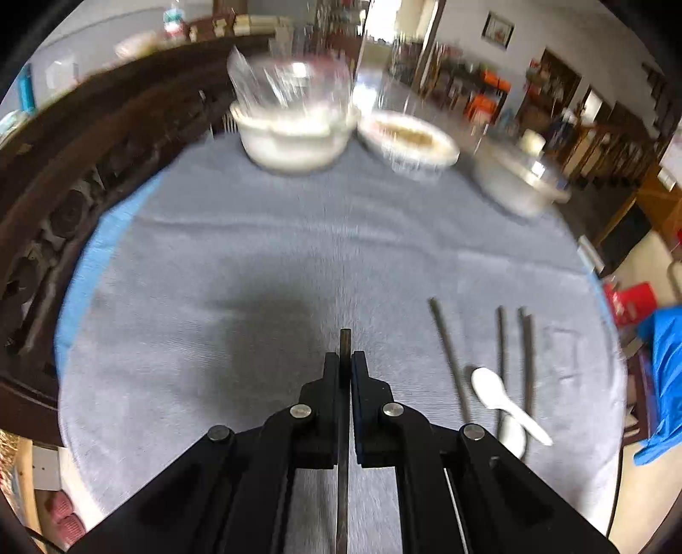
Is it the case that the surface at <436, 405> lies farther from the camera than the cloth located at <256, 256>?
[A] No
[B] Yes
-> A
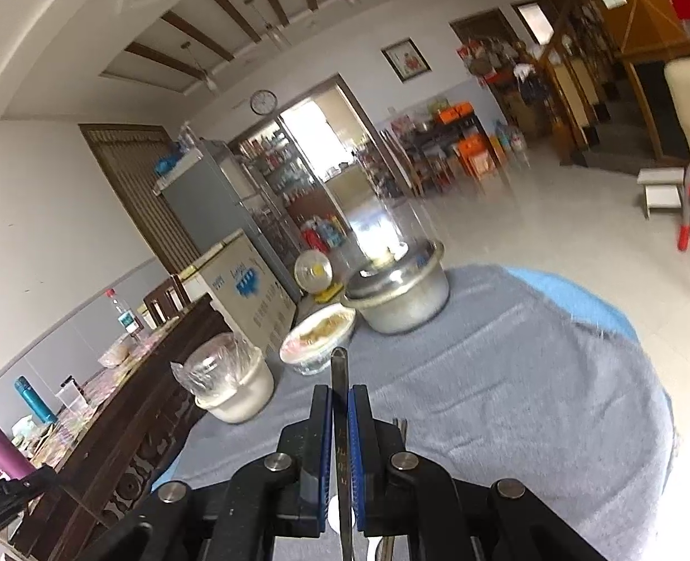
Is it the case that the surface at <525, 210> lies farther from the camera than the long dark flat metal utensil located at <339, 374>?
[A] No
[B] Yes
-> B
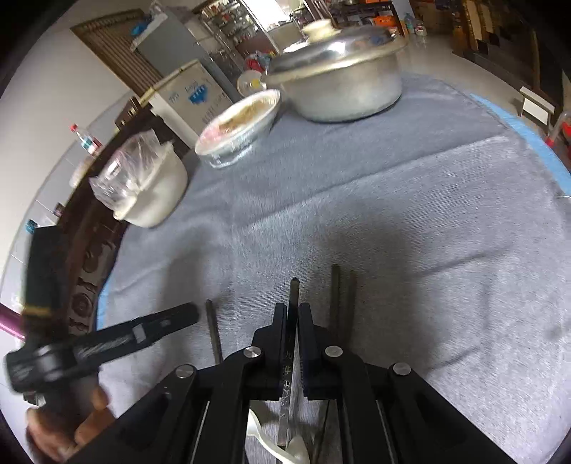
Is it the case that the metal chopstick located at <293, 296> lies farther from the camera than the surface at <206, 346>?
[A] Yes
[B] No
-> B
